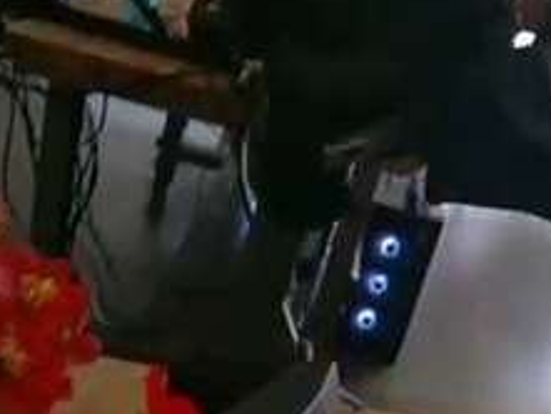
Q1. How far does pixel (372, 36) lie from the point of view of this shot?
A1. About 310 mm

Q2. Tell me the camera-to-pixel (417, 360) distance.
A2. About 2386 mm

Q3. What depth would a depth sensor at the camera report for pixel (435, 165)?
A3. About 294 mm

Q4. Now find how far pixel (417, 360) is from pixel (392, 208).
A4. About 534 mm

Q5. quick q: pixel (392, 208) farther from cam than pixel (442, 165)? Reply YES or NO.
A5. YES

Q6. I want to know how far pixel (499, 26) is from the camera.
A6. About 300 mm

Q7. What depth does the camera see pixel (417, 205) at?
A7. About 2178 mm

